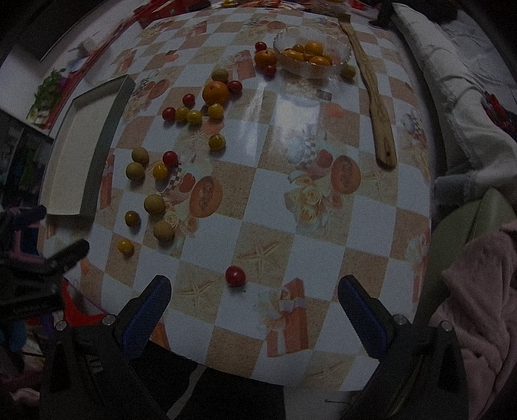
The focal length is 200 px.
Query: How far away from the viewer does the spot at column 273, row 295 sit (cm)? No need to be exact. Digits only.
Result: 22
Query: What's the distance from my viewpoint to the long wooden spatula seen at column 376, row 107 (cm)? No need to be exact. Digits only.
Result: 22
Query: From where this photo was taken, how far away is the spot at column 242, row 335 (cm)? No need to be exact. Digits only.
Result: 21
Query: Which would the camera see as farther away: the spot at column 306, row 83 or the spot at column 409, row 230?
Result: spot at column 306, row 83
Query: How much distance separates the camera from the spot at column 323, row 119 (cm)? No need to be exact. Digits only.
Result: 24
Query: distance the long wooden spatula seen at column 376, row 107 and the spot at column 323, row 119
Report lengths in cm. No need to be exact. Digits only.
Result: 10
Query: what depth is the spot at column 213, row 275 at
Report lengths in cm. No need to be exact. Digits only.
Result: 23
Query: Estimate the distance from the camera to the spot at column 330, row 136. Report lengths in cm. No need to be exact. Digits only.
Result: 23
